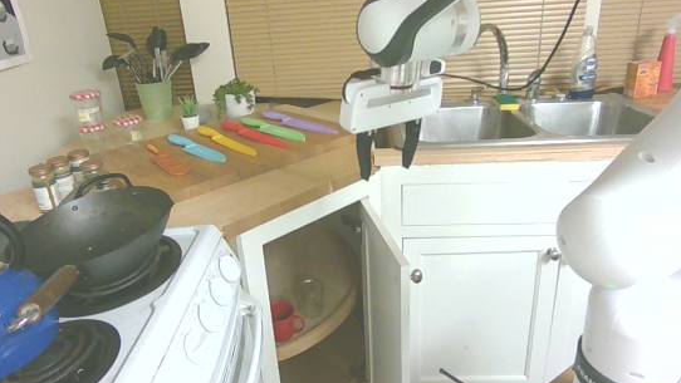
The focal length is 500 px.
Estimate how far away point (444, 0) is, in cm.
56.9
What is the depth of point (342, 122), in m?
0.807
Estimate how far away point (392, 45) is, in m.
0.636
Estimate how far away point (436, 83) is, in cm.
85.1
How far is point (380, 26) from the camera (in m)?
0.636
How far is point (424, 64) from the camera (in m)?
0.795
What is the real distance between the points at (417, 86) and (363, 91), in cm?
11.0
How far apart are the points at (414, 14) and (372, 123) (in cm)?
24.5
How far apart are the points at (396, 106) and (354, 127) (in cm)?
8.6
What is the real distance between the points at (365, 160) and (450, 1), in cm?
34.3
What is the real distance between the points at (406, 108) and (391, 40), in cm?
22.5
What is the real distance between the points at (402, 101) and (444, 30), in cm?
18.6
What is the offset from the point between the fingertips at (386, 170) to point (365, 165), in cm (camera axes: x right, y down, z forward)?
-4.2, -0.8, -3.6
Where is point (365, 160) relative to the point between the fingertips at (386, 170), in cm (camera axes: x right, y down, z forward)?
-4.3, -1.7, -4.2
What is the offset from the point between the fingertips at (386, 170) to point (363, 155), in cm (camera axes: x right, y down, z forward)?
-4.5, -2.6, -4.5
